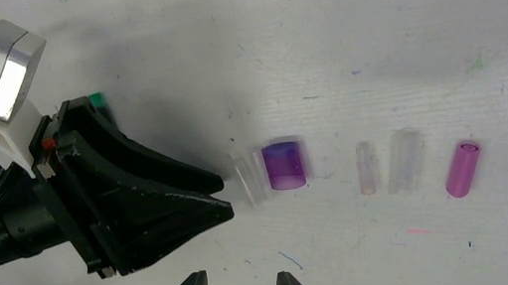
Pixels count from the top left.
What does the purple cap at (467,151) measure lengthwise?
1.3 inches.

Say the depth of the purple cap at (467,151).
8.7 inches.

